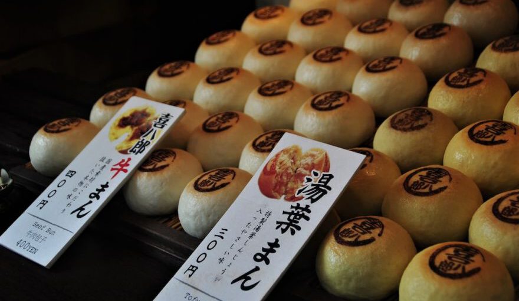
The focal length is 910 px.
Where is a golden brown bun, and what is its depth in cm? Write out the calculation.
Location: (433, 204)
Edge pixels: (383, 203), (480, 204)
Size in the image = sqrt((480 - 383)^2 + (204 - 203)^2) = 97 px
Real size ≈ 8.5 cm
Depth = focal length * real size / size in the image = 910 * 8.5 / 97 = 79.7 cm
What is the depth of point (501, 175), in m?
0.821
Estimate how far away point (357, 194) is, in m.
0.844
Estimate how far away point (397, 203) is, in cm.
81.0
